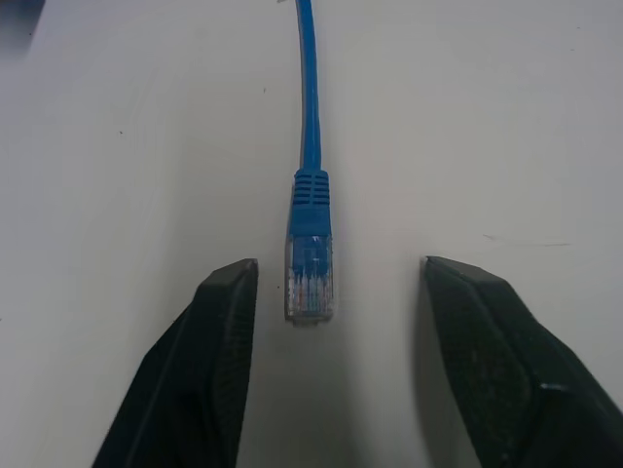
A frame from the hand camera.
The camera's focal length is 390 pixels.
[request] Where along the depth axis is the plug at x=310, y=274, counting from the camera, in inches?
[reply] The plug at x=310, y=274 sits about 3.8 in away.
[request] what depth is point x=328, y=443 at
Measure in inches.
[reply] The depth is 3.4 in.
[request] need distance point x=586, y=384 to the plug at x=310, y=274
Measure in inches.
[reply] My estimate is 2.3 in.
